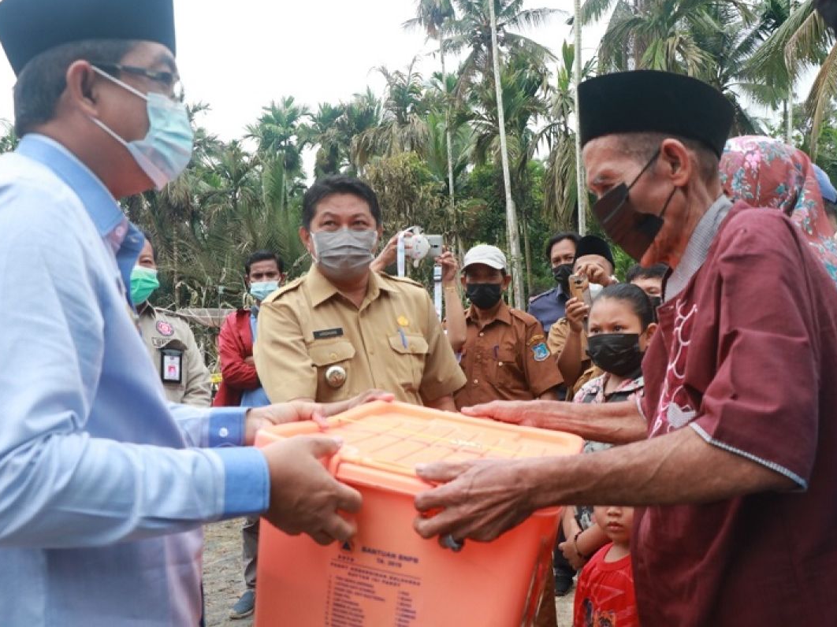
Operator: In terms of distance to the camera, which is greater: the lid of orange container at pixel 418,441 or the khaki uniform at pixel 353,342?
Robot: The khaki uniform
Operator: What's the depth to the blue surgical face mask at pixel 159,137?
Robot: About 1.55 meters
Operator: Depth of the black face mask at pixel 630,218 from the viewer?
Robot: About 1.70 meters
